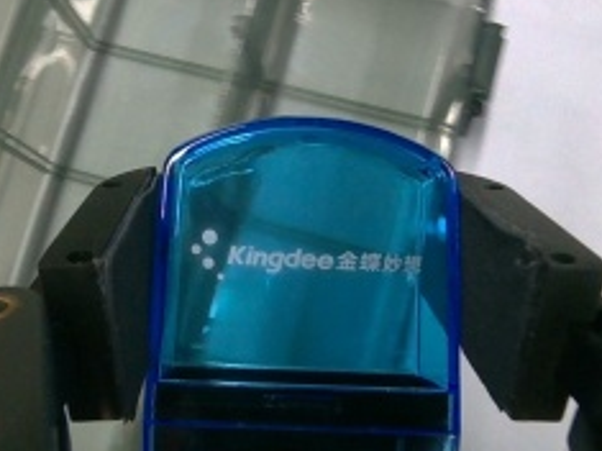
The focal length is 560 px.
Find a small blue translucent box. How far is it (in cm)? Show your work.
Pixel: (301, 401)
Opposite edges: (157, 301), (457, 308)
Apparent size = sqrt((457 - 157)^2 + (308 - 301)^2) = 300 px
True size: about 4.6 cm
Depth = focal length * true size / apparent size = 560 * 4.6 / 300 = 8.6 cm
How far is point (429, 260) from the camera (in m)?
0.087
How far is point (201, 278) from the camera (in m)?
0.086
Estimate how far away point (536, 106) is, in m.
0.189
